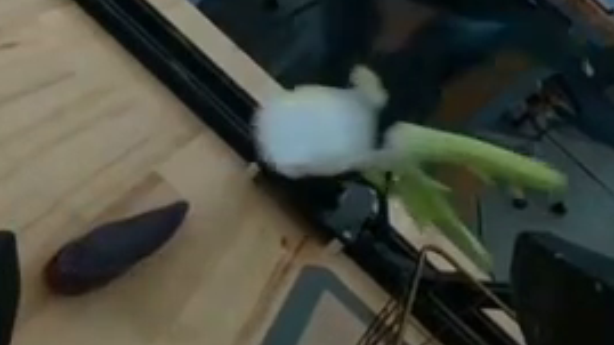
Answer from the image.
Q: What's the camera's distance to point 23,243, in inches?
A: 18.8 inches.
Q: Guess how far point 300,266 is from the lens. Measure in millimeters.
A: 675 millimeters.
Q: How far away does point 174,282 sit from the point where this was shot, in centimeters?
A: 55.3 centimeters.
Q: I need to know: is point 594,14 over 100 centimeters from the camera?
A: Yes.
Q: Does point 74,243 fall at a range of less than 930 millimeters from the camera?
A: Yes.
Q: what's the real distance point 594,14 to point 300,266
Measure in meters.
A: 1.734 meters.
